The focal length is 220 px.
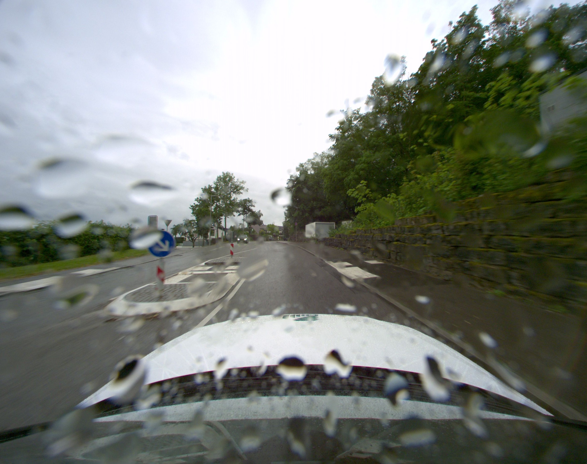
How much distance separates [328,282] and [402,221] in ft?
17.3

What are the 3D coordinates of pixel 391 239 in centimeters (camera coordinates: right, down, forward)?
(434, 42, 1020)

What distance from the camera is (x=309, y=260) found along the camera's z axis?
10.9 metres

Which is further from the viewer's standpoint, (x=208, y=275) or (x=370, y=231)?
(x=370, y=231)

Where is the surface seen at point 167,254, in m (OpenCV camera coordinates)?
(-2.89, 0.53, 4.85)

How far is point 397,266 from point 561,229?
5.33m

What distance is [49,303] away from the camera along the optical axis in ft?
16.7

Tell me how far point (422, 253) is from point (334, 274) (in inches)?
123

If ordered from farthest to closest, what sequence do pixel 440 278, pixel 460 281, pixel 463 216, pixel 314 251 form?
pixel 314 251
pixel 463 216
pixel 440 278
pixel 460 281

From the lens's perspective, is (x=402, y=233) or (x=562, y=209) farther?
(x=402, y=233)

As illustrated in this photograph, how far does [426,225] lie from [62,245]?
2104 centimetres

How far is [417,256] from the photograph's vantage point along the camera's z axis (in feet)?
25.9

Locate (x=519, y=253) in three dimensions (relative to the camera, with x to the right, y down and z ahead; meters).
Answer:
(4.59, 0.46, 4.54)

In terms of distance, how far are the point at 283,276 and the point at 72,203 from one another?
17.4 feet

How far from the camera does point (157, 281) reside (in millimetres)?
4746

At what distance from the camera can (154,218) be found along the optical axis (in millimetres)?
18300

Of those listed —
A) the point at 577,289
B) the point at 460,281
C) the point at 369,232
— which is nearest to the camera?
the point at 577,289

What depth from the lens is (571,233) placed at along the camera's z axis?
12.7 feet

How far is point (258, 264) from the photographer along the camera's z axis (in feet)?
34.1

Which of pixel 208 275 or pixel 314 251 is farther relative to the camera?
pixel 314 251

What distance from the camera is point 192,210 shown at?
500 cm

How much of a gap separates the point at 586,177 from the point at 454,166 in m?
3.79

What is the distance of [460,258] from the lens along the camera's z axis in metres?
6.06
